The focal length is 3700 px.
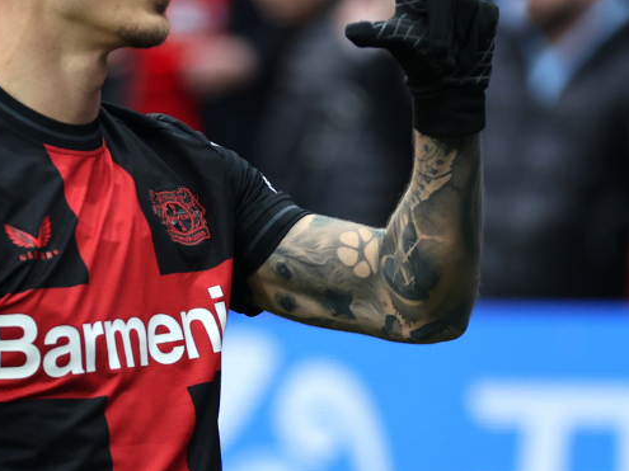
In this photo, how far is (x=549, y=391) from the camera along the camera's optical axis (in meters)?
12.4

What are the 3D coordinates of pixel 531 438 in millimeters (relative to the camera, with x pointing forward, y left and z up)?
(12381, -723, -677)

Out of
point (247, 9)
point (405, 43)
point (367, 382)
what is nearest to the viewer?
point (405, 43)

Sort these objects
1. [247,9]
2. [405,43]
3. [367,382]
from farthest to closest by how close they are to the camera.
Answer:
[247,9] > [367,382] > [405,43]

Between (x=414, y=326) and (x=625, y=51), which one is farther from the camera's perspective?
(x=625, y=51)

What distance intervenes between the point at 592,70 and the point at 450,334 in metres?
8.29

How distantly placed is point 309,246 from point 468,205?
0.44m

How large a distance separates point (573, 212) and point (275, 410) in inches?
61.0

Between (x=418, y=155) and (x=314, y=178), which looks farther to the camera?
(x=314, y=178)

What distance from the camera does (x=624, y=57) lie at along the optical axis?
13973 mm

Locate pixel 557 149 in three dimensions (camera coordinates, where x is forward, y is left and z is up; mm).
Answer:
(13791, -899, 321)

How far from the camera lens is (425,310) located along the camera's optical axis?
5689mm

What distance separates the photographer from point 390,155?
13.8m

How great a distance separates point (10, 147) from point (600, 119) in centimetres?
853

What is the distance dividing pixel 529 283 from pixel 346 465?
1378mm

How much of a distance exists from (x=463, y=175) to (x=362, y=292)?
38cm

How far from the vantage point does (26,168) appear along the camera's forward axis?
17.8 ft

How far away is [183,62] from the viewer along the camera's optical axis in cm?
1507

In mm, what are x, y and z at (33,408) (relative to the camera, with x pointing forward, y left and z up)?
(5258, 399, -246)

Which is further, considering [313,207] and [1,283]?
[313,207]

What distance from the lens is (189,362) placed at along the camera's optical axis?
5545mm

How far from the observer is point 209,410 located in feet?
18.4

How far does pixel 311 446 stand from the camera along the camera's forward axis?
12.8 m
